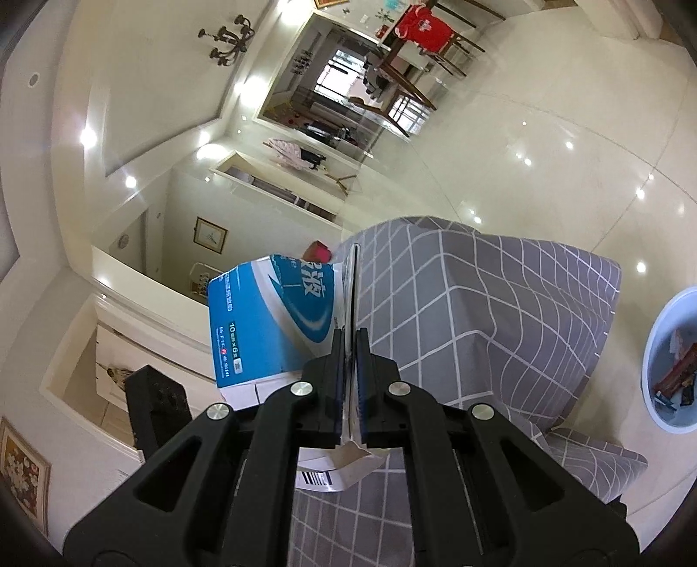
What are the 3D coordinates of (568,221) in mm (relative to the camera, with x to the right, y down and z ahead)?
(781, -173, 711)

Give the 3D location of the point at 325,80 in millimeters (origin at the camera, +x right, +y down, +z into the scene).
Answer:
(-441, -3496, 4046)

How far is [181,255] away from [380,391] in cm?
419.1

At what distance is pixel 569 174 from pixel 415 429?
1.15m

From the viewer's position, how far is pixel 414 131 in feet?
8.47

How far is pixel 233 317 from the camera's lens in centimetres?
12.0

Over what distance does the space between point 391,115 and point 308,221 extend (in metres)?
1.70

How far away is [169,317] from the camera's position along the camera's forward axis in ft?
5.21

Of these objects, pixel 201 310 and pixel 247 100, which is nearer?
pixel 201 310

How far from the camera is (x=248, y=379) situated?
107 millimetres

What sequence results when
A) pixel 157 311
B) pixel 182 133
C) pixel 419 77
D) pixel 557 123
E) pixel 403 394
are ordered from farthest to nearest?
pixel 419 77 → pixel 182 133 → pixel 157 311 → pixel 557 123 → pixel 403 394

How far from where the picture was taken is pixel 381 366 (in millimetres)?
97

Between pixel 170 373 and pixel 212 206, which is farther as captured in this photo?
pixel 212 206

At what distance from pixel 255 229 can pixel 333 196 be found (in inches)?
58.03

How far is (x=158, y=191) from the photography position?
2.69m

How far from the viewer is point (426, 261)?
0.23m

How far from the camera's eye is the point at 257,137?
397.6cm

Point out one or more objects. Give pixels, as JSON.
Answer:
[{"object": "blue basin", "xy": [671, 362]}]
